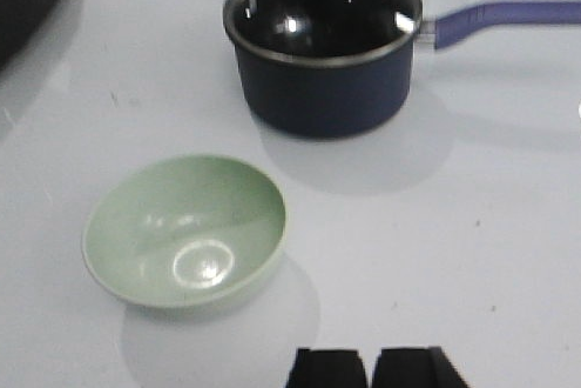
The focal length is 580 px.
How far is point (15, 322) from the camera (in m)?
0.409
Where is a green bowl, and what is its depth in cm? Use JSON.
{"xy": [187, 234], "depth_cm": 46.2}
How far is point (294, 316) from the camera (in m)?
0.416
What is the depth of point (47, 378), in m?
0.385
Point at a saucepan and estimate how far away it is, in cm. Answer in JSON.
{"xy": [298, 58], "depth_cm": 46.2}
